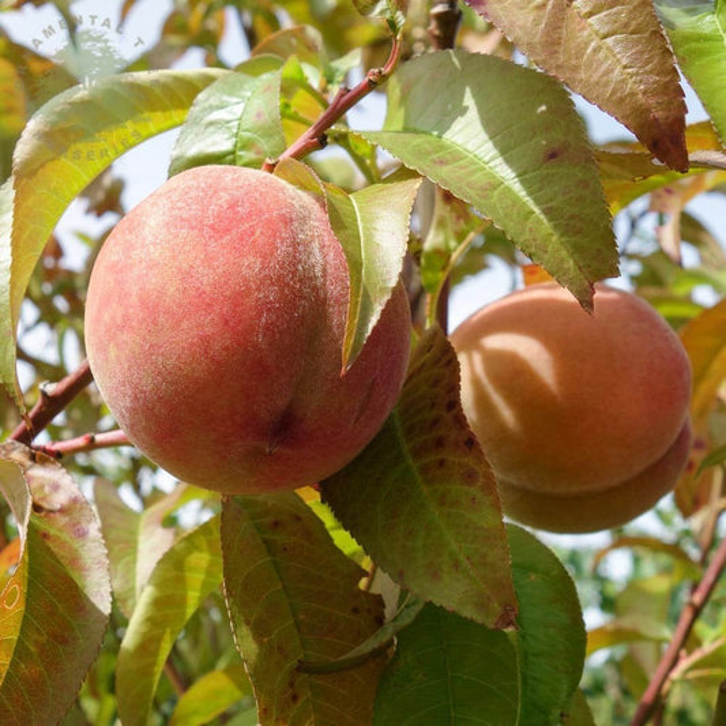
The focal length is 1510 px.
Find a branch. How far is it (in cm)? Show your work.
Location: (338, 109)
Edge pixels: (266, 170), (401, 45)
Apparent span = sqrt((401 - 266)^2 + (170 - 45)^2) = 184 px
Physical span ≈ 4.4 cm
Depth = focal length * physical span / apparent span = 1510 * 4.4 / 184 = 36.1 cm
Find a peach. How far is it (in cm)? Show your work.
Location: (236, 335)
Edge pixels: (149, 196), (328, 474)
Apparent span = sqrt((328 - 149)^2 + (474 - 196)^2) = 331 px
Physical span ≈ 7.0 cm
Depth = focal length * physical span / apparent span = 1510 * 7.0 / 331 = 31.9 cm
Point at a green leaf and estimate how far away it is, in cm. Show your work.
Location: (429, 497)
Edge pixels: (424, 334), (462, 614)
Apparent span = sqrt((462 - 424)^2 + (614 - 334)^2) = 283 px
Physical span ≈ 6.4 cm
Depth = focal length * physical span / apparent span = 1510 * 6.4 / 283 = 34.1 cm
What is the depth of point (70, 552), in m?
0.364
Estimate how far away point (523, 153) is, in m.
0.321
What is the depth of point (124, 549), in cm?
48.4
